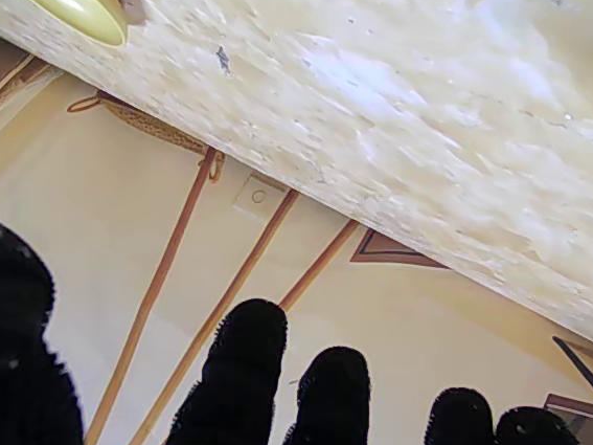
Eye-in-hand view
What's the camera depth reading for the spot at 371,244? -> approx. 22 inches
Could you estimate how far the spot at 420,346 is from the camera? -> approx. 21 inches
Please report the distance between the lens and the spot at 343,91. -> approx. 12 inches
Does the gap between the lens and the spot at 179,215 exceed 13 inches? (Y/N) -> Y
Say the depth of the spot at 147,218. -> approx. 24 inches
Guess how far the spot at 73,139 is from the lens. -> approx. 26 inches
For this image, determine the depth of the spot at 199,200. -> approx. 24 inches
